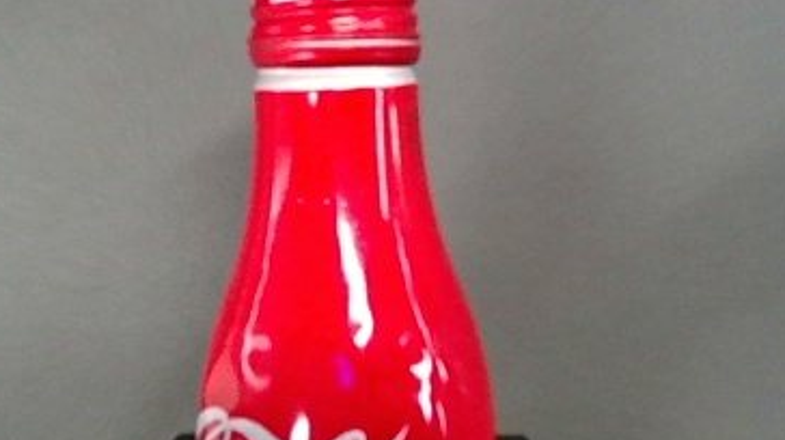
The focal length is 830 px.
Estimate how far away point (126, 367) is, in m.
0.238
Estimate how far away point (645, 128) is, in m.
0.239
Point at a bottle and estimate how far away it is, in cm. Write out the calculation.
Location: (348, 404)
Opposite edges: (217, 327), (474, 324)
Size in pixels = sqrt((474 - 217)^2 + (327 - 324)^2) = 257 px
Actual size: about 4.2 cm
Distance from the camera = focal length * actual size / size in pixels = 830 * 4.2 / 257 = 13.6 cm
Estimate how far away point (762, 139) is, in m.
0.241
